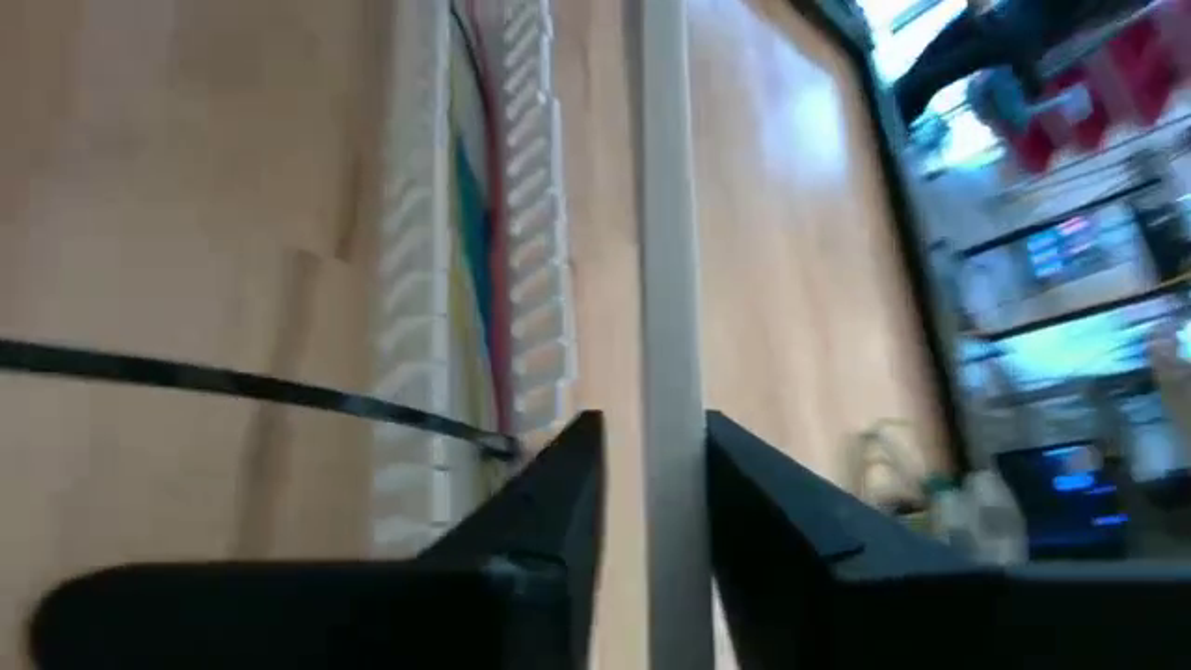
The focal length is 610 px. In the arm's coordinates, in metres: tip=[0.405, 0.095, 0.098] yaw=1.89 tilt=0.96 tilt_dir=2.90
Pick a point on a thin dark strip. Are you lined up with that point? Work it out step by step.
Thin dark strip: pixel (43, 360)
Going straight down, the gripper lands at: (416, 505)
Gap right in the image ≈ -0.099 m
Gap up in the image ≈ 0.025 m
Image right, in the arm's axes = (cos(yaw), sin(yaw)) = (cos(1.89), sin(1.89)) = (-0.314, 0.949)
Image up, in the arm's axes = (-sin(yaw), cos(yaw)) = (-0.949, -0.314)
Move = gap right * image right + gap up * image up = -0.099 * (-0.314, 0.949) + 0.025 * (-0.949, -0.314) = (0.007, -0.102) m
Target = tip + move = (0.405, 0.095) + (0.007, -0.102) = (0.412, -0.007) m
Distance to move = sqrt(0.007^2 + (-0.102)^2) = 0.102 m
Lined up (within 0.02 m)? 0.102 >= 0.02, so no
